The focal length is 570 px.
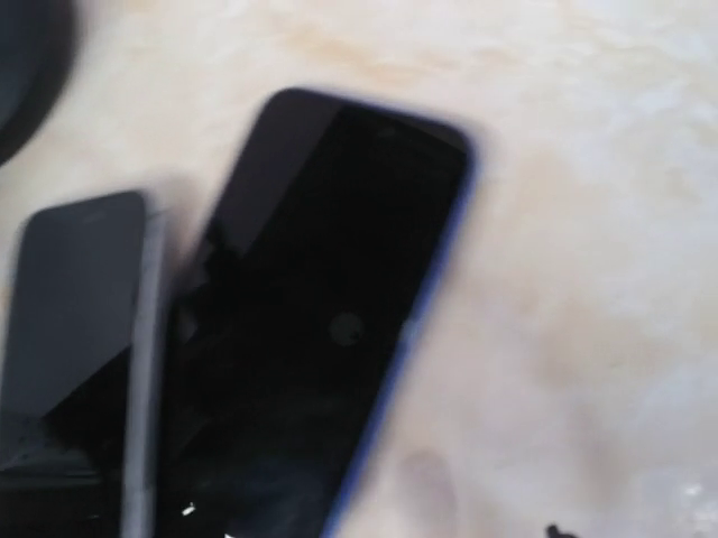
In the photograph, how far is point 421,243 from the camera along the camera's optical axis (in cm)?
14.8

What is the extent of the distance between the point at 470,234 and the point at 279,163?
5.9 centimetres

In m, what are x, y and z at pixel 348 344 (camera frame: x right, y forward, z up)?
(-0.001, 0.147, -0.019)

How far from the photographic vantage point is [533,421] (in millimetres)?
139

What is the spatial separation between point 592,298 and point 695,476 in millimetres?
52

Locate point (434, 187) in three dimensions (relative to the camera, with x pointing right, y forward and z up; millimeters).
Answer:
(22, 151, 22)

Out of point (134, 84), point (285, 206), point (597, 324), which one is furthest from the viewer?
point (134, 84)

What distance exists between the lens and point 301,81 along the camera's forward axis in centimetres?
18.1

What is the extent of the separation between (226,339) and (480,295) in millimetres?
71

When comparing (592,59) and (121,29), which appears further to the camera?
(121,29)

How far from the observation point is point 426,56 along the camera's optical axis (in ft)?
0.565

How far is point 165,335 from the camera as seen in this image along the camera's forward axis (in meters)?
0.162

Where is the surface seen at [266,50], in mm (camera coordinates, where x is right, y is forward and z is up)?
(-30, 188, 75)

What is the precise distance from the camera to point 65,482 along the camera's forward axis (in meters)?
0.154

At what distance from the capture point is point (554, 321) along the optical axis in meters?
0.143

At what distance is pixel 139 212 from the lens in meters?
0.165

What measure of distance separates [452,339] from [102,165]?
0.449 ft

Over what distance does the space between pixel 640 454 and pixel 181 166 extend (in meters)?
0.162

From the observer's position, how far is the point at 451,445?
14.2 centimetres

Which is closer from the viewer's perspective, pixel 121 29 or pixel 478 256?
pixel 478 256

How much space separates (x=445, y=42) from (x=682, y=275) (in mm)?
99

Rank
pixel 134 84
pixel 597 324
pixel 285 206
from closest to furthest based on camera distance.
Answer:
pixel 597 324
pixel 285 206
pixel 134 84

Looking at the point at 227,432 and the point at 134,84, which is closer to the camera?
the point at 227,432
